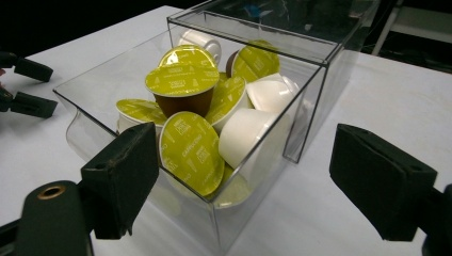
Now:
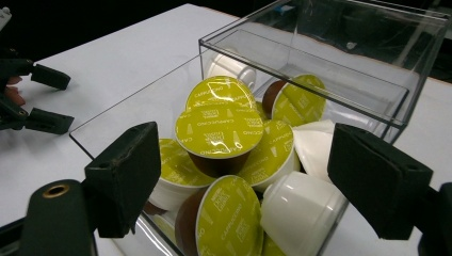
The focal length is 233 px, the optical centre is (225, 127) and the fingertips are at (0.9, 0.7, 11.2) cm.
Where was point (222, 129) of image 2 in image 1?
[184, 78]
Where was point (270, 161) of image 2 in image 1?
[226, 105]
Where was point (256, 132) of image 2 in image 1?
[212, 79]
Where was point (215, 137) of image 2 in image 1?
[178, 83]
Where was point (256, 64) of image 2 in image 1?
[215, 32]
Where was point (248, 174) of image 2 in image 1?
[210, 118]
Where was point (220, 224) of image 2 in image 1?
[181, 144]
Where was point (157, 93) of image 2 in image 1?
[131, 62]
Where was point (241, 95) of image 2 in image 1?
[204, 59]
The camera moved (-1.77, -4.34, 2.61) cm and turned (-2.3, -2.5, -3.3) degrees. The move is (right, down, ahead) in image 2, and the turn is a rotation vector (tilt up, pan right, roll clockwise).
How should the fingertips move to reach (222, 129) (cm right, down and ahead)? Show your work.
Same point in image 1: (184, 78)
Lens distortion: small
Corrected for the turn = (184, 78) rotated by (2.3, 2.5, 3.3) degrees = (197, 66)
Parallax in y = 66 - 129 = -63 px
Pixels from centre = 66 - 127 = -61 px
Depth = (focal length * move down - pixels from centre * move ahead) / parallax = (233 * (-4.34) - (-61) * 2.61) / (-63) = (-1011.22 - (-159.21)) / (-63) = -852.01 / (-63) = 13.5 cm
Right of the camera = (x - centre x) * depth / focal length = (222 - 225) * 13.5 / 233 = -0.2 cm
Down from the camera = (y - centre y) * depth / focal length = (129 - 127) * 13.5 / 233 = 0.1 cm
From the fingertips = (right, down, depth) - fingertips = (-0.2, 0.1, 13.5) - (0.9, 0.7, 11.2) = (-1.1, -0.6, 2.3) cm
Would closing now pinch that exact spot? no
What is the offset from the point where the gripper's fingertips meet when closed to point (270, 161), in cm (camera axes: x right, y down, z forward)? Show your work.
Same point in image 1: (226, 105)
Lens distortion: small
Corrected for the turn = (226, 105) rotated by (2.3, 2.5, 3.3) degrees = (238, 96)
Parallax in y = 96 - 161 = -65 px
Pixels from centre = 96 - 127 = -31 px
Depth = (focal length * move down - pixels from centre * move ahead) / parallax = (233 * (-4.34) - (-31) * 2.61) / (-65) = (-1011.22 - (-80.91)) / (-65) = -930.31 / (-65) = 14.3 cm
Right of the camera = (x - centre x) * depth / focal length = (270 - 225) * 14.3 / 233 = 2.8 cm
Down from the camera = (y - centre y) * depth / focal length = (161 - 127) * 14.3 / 233 = 2.1 cm
From the fingertips = (right, down, depth) - fingertips = (2.8, 2.1, 14.3) - (0.9, 0.7, 11.2) = (1.9, 1.4, 3.1) cm
Would closing now pinch that exact spot? no
